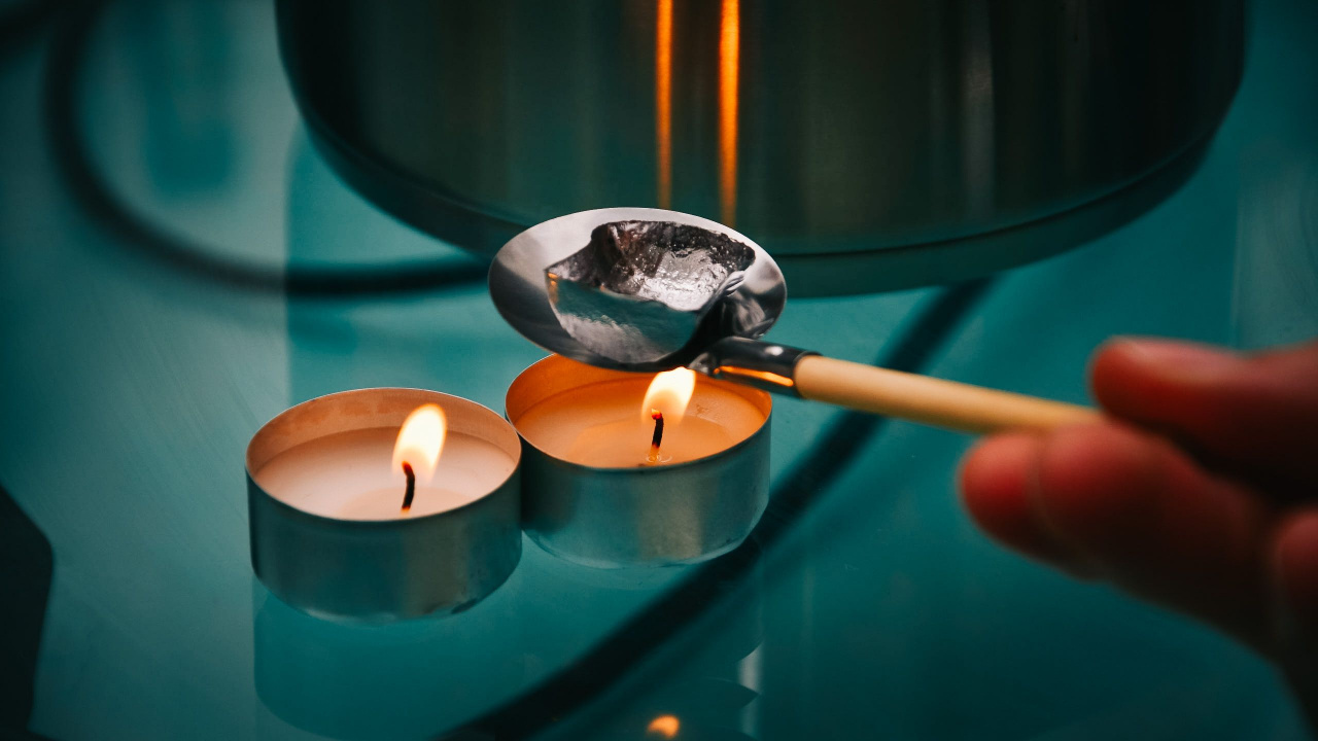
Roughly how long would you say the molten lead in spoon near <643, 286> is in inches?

about 1.3 inches

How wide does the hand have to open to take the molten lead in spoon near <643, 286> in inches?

about 0.9 inches

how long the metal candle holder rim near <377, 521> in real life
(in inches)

about 1.6 inches

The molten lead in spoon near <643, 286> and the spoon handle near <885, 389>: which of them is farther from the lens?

the molten lead in spoon

